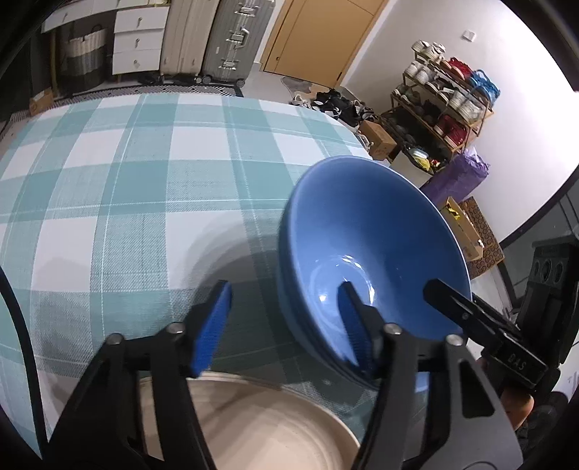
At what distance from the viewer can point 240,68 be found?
1.39m

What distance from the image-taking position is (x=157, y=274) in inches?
6.99

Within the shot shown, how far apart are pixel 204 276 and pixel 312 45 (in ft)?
8.44

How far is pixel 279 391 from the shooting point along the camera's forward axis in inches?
5.24

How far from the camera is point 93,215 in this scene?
17.6 centimetres

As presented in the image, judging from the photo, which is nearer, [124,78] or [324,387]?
[324,387]

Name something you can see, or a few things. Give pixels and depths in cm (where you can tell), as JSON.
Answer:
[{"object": "round table", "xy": [108, 174], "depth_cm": 20.8}, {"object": "shoe rack", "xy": [445, 98], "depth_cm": 110.5}, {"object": "cream plate", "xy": [260, 427]}]

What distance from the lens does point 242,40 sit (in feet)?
3.88

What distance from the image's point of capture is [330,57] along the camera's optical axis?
196.7 cm

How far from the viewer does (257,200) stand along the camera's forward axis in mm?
267

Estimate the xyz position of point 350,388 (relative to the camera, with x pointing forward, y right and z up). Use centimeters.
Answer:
(17.7, 7.0, -16.7)

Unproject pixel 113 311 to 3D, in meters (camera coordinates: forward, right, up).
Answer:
(0.141, -0.147, -0.074)

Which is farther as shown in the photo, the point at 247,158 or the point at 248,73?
the point at 248,73

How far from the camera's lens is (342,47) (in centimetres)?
186.3

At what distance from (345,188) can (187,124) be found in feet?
0.88

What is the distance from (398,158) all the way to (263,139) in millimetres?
1309

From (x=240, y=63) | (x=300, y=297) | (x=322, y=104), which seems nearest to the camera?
(x=300, y=297)

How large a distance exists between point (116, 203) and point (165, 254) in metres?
0.09
